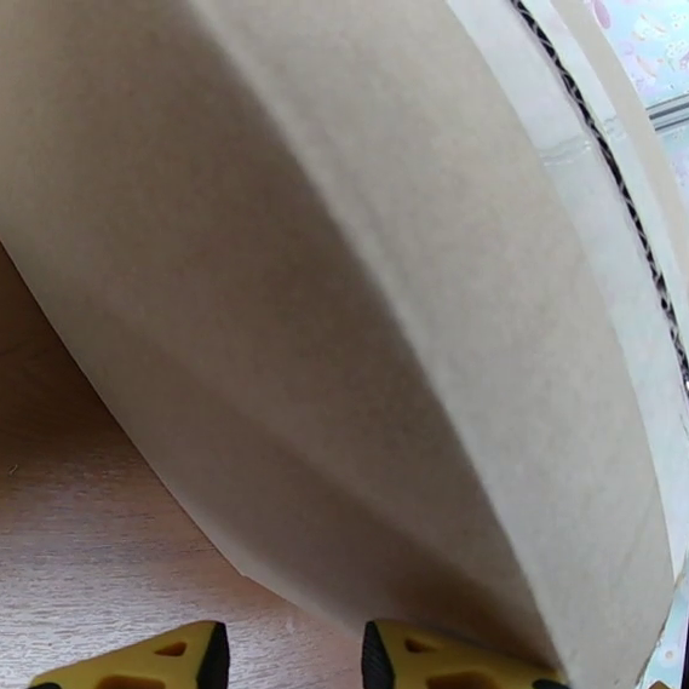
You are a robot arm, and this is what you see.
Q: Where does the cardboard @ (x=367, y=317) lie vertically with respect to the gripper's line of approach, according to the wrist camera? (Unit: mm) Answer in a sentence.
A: I'd say 68 mm up.
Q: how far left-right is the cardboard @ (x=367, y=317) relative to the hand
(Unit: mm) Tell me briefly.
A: Maybe 4 mm right.
